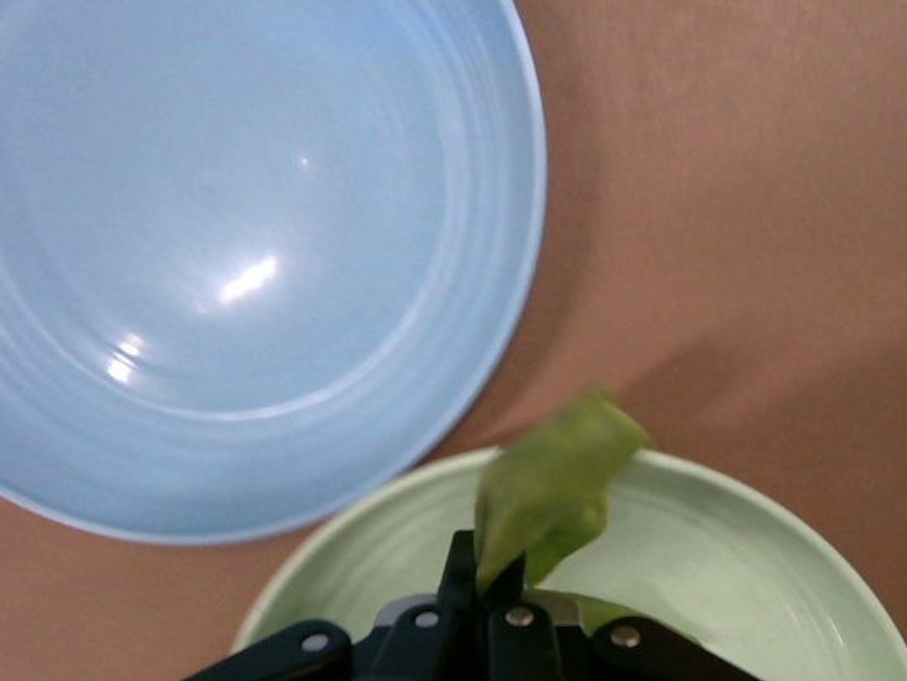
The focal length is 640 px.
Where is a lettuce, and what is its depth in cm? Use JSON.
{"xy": [553, 492], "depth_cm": 13.5}
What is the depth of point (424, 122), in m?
0.175
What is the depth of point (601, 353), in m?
0.181
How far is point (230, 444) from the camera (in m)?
0.181
